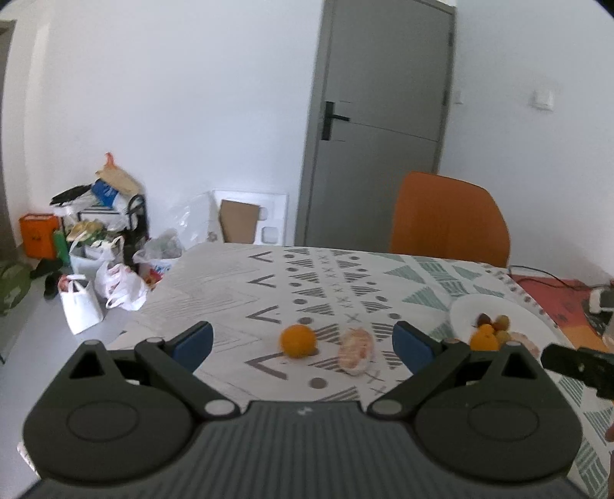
which of the spot at pixel <229, 134> and the spot at pixel <475, 285> does the camera see from farther away
Reply in plain English.
My answer is the spot at pixel <229, 134>.
Please report the distance between the lens and the spot at pixel <297, 216>. Give it in cm. Reply in plain English.
175 cm or so.
Determine the distance from the spot at pixel <297, 216> to the spot at pixel <90, 91>. Give it in cm. Reply in plain English.
Just about 168 cm.
How far would I have to move to get from the spot at pixel <411, 22> to the spot at pixel <472, 117> in a straight line? Give it in cm. Reply in plain English.
About 74 cm.
please estimate depth for the spot at pixel <472, 117>
Give it in cm. Reply in plain English.
The camera is 127 cm from the spot at pixel <472, 117>.
